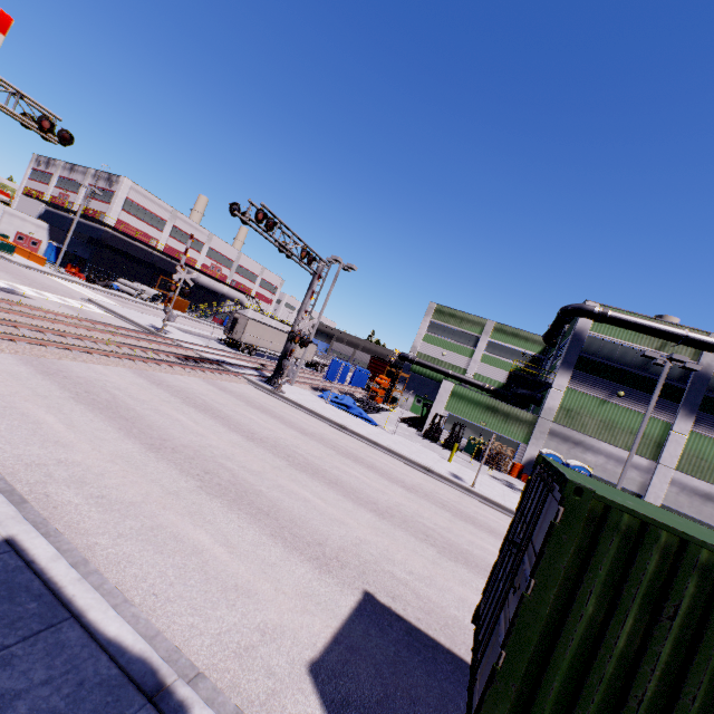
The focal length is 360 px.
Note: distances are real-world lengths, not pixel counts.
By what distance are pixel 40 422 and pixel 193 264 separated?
62.8 metres

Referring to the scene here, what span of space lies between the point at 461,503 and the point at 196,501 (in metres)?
11.2

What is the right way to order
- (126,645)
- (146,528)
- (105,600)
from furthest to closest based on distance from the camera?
(146,528)
(105,600)
(126,645)

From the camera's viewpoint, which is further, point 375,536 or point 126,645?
point 375,536

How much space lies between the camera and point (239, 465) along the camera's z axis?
9711 mm

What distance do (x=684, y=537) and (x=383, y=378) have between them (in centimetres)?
3914

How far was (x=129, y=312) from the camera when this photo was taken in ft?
99.8

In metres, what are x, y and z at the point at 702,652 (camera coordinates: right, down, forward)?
(2.40, 2.05, 2.48)

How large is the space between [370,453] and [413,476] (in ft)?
7.48

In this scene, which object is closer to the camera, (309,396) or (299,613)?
(299,613)

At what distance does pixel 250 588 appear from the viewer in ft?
18.0

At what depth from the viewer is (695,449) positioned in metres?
24.8

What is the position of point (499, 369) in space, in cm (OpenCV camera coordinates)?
(1793, 162, 4500)

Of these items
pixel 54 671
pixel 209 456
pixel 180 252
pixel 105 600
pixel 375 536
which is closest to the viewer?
pixel 54 671

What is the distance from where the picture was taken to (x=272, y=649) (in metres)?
4.61

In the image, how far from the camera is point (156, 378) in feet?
48.7

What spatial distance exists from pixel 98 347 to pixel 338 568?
14.7m

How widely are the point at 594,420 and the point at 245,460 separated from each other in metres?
27.2

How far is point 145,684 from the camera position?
3.36 m

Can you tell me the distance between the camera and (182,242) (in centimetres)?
6034

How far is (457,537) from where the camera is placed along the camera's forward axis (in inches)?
433

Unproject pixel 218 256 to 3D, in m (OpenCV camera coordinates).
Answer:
(-26.38, -19.18, 67.81)

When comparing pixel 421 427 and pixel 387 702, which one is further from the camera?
pixel 421 427
